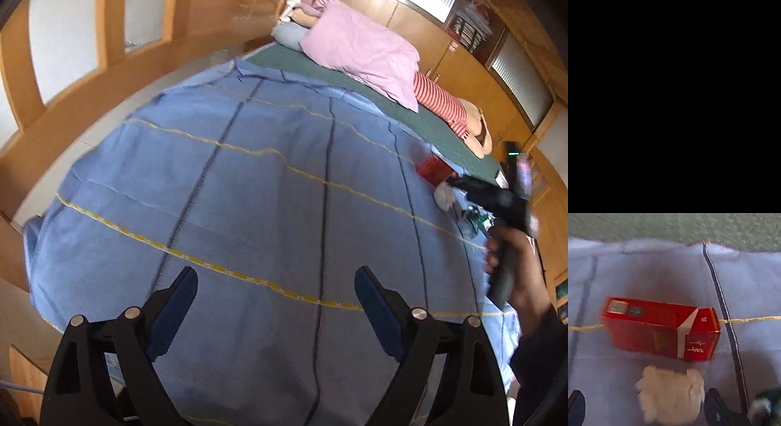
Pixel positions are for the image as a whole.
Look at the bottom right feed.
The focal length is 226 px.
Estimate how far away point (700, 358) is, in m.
0.199
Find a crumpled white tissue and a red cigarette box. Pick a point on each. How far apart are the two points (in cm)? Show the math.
Crumpled white tissue: at (671, 398), depth: about 18.6 cm
Red cigarette box: at (662, 328), depth: about 17.2 cm
Offset in the image plane: about 5.9 cm
Depth offset = 18.6 - 17.2 = 1.4 cm
Total distance = sqrt(offset in the image plane^2 + depth offset^2) = sqrt(5.9^2 + 1.4^2) = 6.1 cm
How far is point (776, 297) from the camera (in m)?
0.248
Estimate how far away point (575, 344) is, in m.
0.230
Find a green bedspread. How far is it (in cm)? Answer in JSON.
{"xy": [723, 215], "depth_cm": 40.9}
